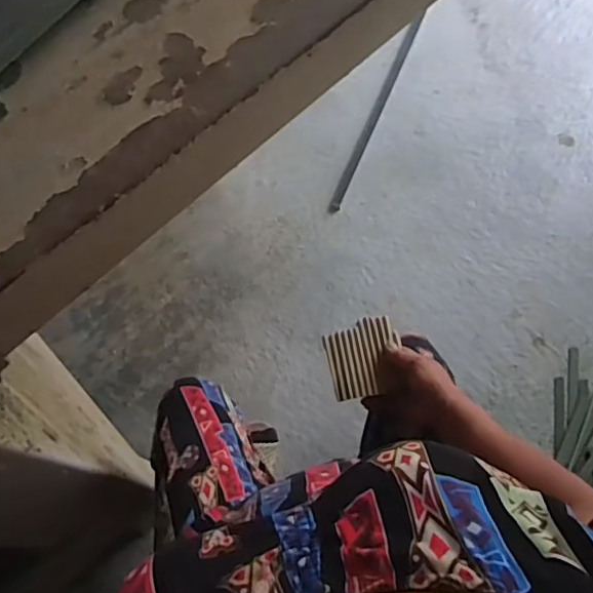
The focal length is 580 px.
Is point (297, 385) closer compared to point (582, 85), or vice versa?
point (297, 385)

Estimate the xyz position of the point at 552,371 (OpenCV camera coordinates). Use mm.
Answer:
(538, 158, 1222)

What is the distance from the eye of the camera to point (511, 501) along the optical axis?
0.317 m

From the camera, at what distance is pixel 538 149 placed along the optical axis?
1.431 meters

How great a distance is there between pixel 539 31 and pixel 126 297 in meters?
1.307

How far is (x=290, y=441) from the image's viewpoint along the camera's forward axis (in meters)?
1.176

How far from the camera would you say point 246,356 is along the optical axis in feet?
4.121

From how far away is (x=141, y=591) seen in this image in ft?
1.061

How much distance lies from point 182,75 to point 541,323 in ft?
3.462

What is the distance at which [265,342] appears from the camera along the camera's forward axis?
1.269 metres

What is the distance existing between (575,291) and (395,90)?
0.695m

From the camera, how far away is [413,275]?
131.2cm

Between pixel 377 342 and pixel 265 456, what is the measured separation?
515 mm

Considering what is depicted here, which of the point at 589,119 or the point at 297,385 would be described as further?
the point at 589,119

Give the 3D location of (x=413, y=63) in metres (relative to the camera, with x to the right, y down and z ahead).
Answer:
(0.323, -0.642, 1.578)

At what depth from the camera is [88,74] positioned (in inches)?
17.50

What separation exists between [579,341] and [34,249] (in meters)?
1.167

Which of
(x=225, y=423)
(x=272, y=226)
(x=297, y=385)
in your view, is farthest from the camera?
(x=272, y=226)

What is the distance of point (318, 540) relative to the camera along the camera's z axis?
319 mm

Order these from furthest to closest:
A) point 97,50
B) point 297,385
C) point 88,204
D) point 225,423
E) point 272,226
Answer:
point 272,226 → point 297,385 → point 225,423 → point 97,50 → point 88,204

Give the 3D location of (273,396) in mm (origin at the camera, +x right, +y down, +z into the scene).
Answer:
(-48, 208, 1222)

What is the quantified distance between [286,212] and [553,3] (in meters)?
1.000

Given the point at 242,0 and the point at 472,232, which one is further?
the point at 472,232
